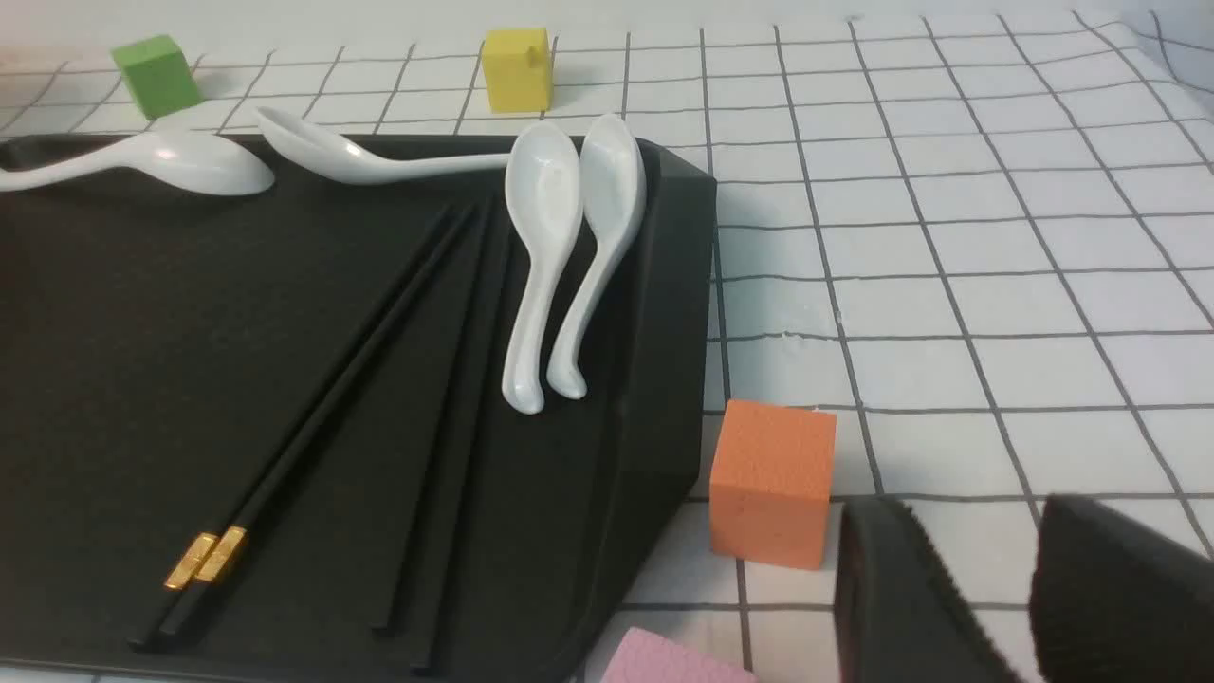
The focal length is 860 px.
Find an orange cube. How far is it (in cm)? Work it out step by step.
Position in the image: (769, 482)
Edges: (760, 564), (780, 406)
Span in the image = √((780 - 760)² + (564 - 406)²) = 159 px
True span ≈ 4.8 cm
Distance = focal length × true span / span in the image = 860 × 4.8 / 159 = 26.0 cm
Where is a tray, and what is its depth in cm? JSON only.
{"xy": [141, 333], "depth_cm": 36.1}
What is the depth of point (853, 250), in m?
0.372
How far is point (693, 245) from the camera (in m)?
0.349
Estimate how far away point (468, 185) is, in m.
0.426
